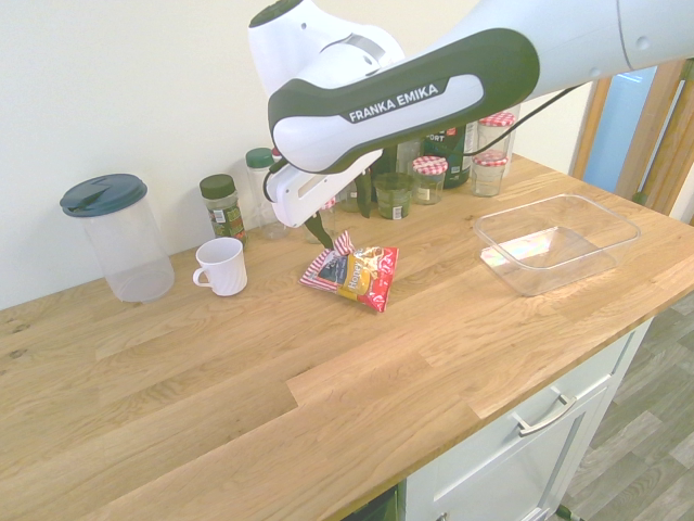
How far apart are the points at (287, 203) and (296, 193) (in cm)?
1.8
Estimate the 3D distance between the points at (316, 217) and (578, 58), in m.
0.406
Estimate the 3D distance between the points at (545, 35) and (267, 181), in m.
0.360
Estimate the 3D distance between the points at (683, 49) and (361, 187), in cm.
45.0
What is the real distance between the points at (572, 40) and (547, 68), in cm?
2.2
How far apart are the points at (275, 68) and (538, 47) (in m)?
0.284
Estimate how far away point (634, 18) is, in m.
0.265
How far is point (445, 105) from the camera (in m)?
0.331
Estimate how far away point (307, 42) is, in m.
0.455
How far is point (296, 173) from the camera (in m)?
0.566
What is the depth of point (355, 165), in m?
0.636
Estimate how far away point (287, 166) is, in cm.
56.7
